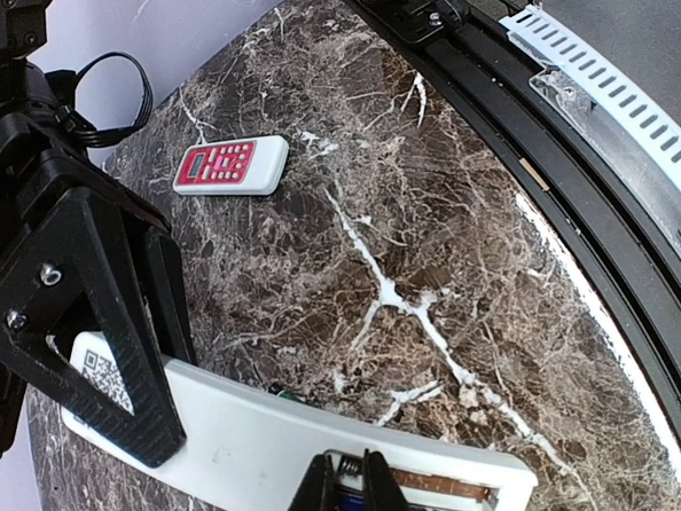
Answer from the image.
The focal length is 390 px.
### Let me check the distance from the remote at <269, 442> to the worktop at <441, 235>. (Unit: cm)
Looks like 18.8 centimeters.

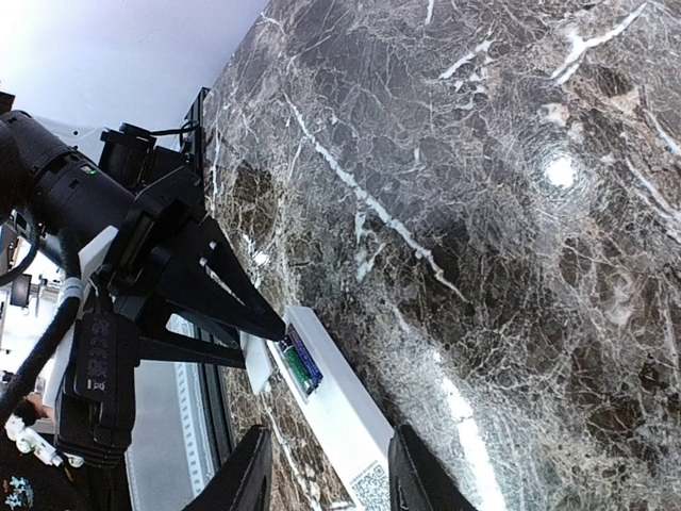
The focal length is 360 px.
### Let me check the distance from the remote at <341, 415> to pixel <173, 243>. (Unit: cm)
Looks like 11.9 centimeters.

